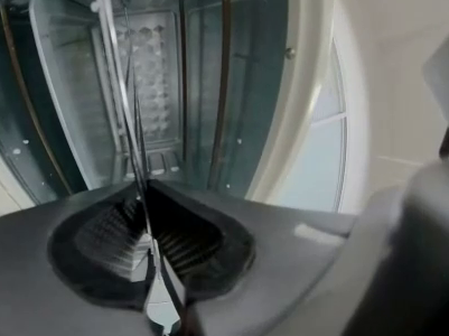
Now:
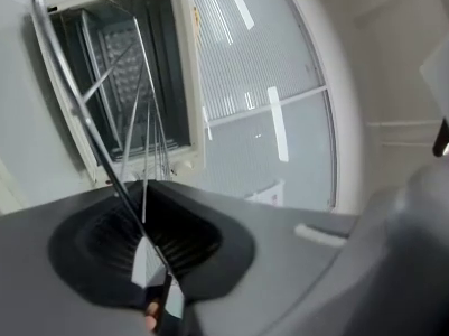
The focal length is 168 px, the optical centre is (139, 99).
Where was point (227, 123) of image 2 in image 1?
hidden
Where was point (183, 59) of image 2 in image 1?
[271, 147]
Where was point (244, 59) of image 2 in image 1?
hidden
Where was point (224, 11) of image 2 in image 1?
hidden
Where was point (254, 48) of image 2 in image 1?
hidden
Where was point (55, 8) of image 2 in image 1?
out of view
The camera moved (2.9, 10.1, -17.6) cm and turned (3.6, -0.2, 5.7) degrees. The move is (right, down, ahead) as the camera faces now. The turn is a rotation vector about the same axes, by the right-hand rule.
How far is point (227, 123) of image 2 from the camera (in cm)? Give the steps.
In image 1: hidden, so can't triangulate
Depth ≈ 91.4 cm
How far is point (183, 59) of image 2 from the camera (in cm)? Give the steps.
In image 1: (271, 147)
Lens distortion: too large to triangulate
Depth ≈ 28.0 cm
